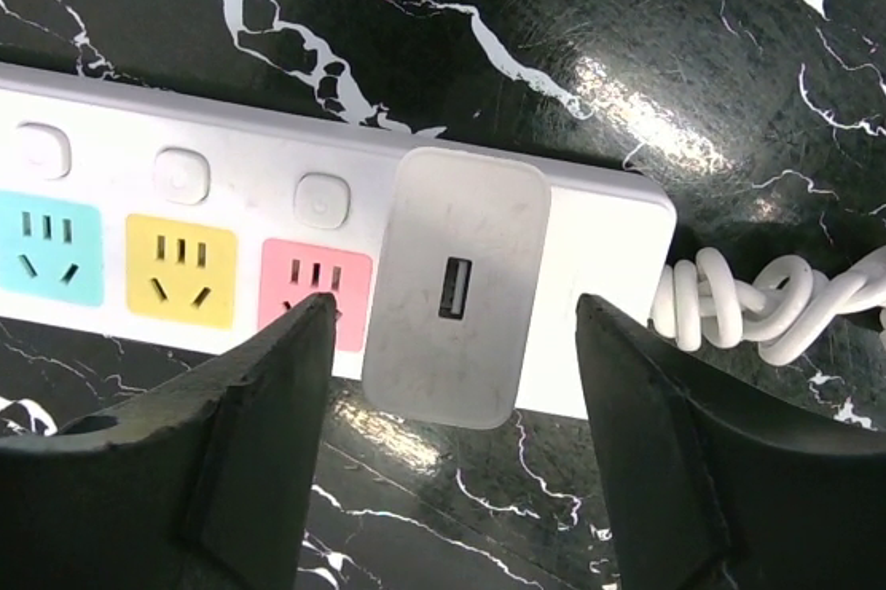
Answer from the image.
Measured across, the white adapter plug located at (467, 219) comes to 32 mm.
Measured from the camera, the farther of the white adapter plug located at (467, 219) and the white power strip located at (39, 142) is the white power strip.
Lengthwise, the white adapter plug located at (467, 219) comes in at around 58 mm.
